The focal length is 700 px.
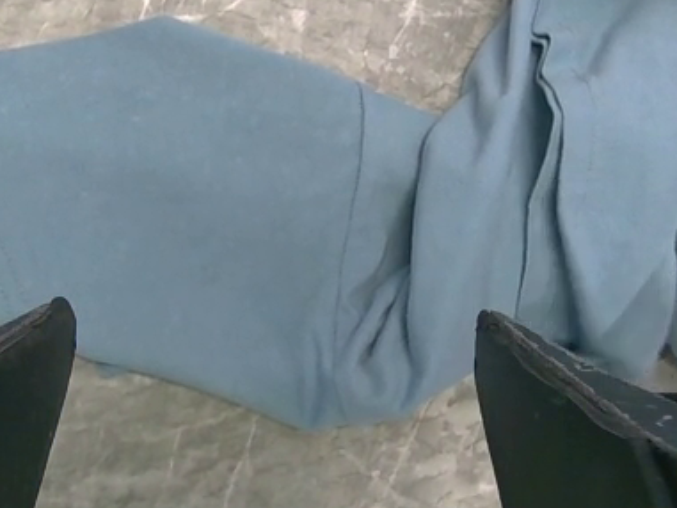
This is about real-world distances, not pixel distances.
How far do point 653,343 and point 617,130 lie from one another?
0.388 feet

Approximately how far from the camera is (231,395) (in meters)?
0.302

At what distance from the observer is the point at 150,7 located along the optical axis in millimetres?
295

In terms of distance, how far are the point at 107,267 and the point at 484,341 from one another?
184 mm

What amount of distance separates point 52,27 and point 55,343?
186 mm

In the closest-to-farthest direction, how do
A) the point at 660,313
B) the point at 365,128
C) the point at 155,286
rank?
1. the point at 155,286
2. the point at 365,128
3. the point at 660,313

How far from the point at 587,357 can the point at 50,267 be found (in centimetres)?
27.0

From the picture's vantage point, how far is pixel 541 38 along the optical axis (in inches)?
13.98

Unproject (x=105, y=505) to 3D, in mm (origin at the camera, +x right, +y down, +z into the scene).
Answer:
(-93, 101, 274)

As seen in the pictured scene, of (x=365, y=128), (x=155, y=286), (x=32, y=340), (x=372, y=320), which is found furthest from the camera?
(x=365, y=128)

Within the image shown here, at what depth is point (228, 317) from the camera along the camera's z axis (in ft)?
0.996

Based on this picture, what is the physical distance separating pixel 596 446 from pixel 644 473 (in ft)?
0.041

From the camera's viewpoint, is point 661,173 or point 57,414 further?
point 661,173

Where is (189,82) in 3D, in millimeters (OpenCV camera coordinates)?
(-66, -75, 301)

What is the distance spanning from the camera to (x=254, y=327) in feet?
1.015

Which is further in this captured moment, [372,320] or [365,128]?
[365,128]

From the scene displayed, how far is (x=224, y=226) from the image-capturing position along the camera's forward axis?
30.5 centimetres

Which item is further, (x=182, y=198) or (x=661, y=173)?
(x=661, y=173)

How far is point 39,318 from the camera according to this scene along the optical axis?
0.131 meters

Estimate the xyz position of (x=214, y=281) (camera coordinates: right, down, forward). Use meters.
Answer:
(-0.054, 0.012, 0.302)

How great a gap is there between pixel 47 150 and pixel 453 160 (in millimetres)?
180

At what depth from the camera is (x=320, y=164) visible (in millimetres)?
331

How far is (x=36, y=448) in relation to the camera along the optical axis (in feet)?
0.416
